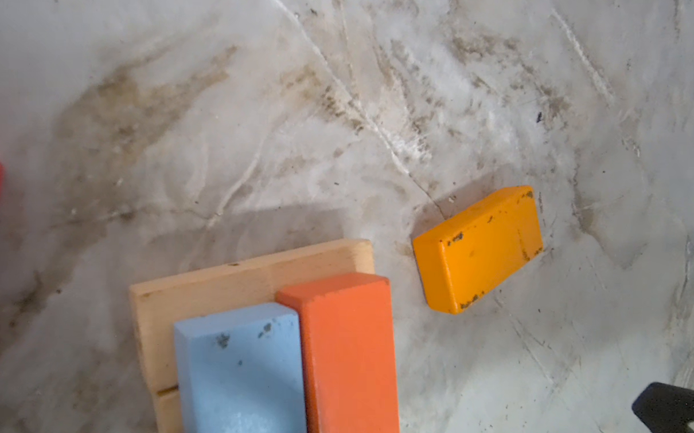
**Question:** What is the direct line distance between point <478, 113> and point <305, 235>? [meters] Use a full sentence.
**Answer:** A straight line from point <478, 113> to point <305, 235> would be 0.098 meters long.

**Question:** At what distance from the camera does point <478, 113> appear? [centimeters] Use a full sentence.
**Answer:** The distance between the lens and point <478, 113> is 18.6 centimeters.

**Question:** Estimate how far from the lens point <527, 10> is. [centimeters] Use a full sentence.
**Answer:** The depth of point <527, 10> is 20.5 centimeters.

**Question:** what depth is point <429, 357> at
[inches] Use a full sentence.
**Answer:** Relative to the camera, point <429, 357> sits at a depth of 6.6 inches.

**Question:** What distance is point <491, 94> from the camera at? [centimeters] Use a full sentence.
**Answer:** In camera coordinates, point <491, 94> has a depth of 19.1 centimeters.

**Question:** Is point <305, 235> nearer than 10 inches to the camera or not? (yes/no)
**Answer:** Yes.

